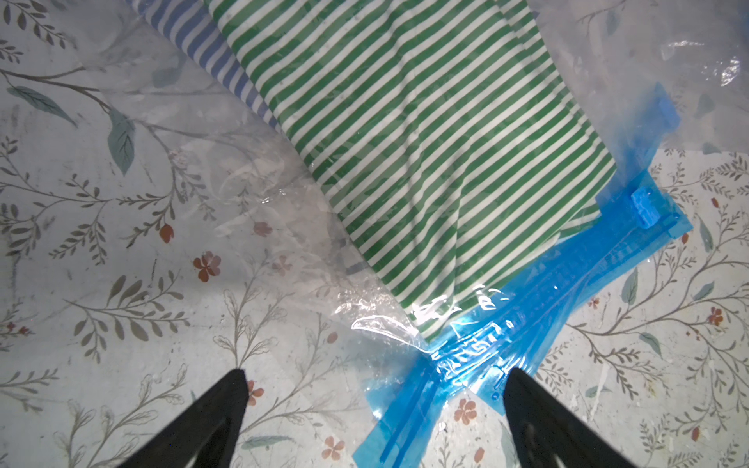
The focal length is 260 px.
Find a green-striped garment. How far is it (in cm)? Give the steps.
Pixel: (438, 129)
Endpoints: (312, 174), (538, 32)
Apparent span = sqrt((538 - 312)**2 + (174 - 32)**2) = 267 px
Real span ~ 18.8 cm
Depth = focal length * real span / apparent span = 260 * 18.8 / 267 = 18.3 cm
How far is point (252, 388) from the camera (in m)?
0.164
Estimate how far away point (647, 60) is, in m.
0.243
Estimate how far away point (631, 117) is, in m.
0.233
